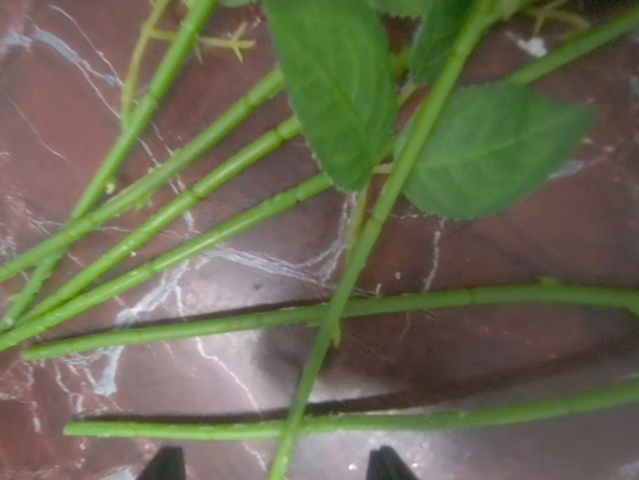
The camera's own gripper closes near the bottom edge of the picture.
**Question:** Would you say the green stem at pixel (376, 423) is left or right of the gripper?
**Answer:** To center on the green stem at pixel (376, 423), the arm must translate right.

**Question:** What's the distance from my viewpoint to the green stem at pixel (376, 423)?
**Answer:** From the lens, the green stem at pixel (376, 423) is about 12.2 cm away.

